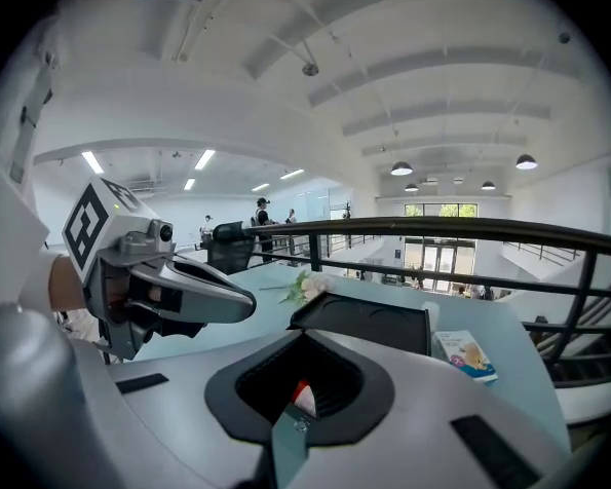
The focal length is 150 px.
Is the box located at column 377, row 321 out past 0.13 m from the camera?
Yes

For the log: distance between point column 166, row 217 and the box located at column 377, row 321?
Approx. 6.04 m

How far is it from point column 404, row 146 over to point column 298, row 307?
Approx. 5.63 m

